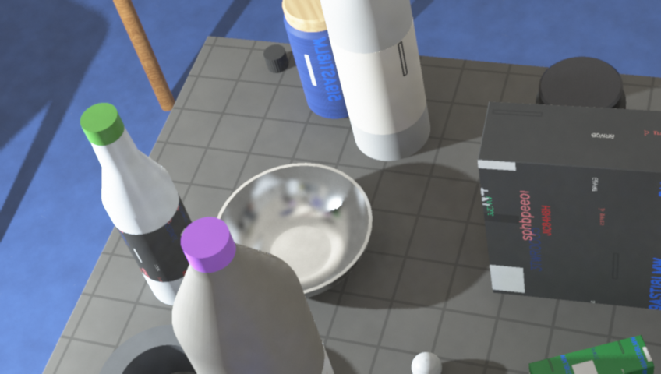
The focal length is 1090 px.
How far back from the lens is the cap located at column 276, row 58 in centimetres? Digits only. 115.2
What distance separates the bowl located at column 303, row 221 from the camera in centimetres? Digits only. 103.4
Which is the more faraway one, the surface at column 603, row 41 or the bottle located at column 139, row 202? surface at column 603, row 41
